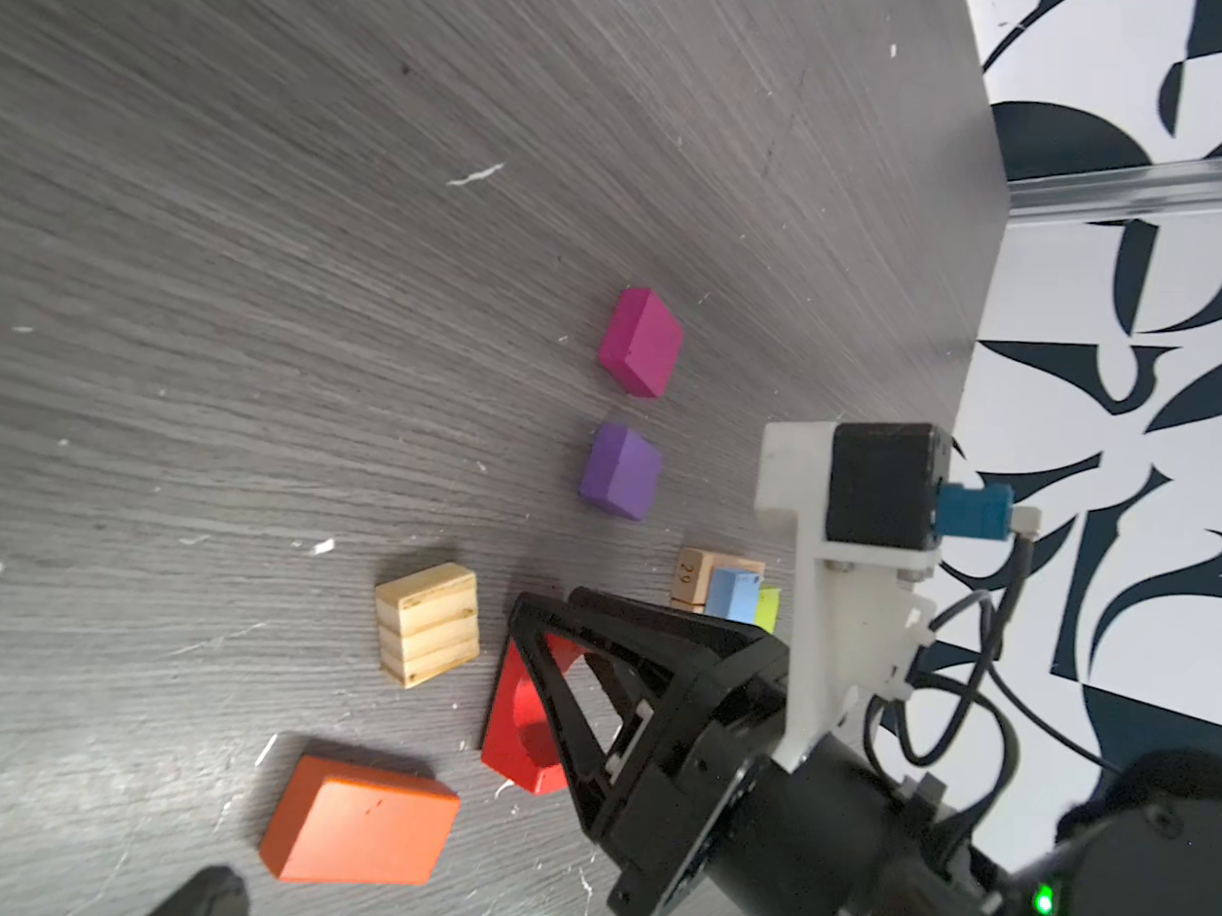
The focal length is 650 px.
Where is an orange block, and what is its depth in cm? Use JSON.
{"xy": [357, 824], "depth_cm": 20.1}
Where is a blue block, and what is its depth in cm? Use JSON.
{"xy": [734, 593], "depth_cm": 32.9}
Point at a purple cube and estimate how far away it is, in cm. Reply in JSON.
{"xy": [623, 463], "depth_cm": 26.3}
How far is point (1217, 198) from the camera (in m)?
0.640
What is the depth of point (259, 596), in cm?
18.0
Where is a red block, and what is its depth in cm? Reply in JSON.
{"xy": [520, 739], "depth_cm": 24.6}
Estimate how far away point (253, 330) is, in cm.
16.5
